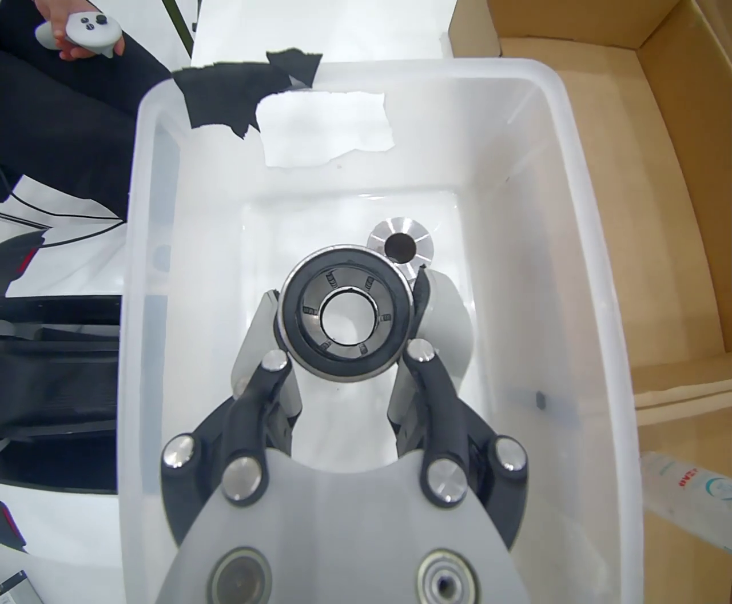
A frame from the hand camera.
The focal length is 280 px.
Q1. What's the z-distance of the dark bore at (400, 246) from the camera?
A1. 6.1 inches.

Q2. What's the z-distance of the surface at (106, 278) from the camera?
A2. 17.3 inches.

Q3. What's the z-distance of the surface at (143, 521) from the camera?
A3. 3.6 inches.

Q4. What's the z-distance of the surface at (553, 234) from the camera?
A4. 4.8 inches.

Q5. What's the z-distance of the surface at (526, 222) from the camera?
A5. 5.6 inches.

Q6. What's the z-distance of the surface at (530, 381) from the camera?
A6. 5.6 inches.

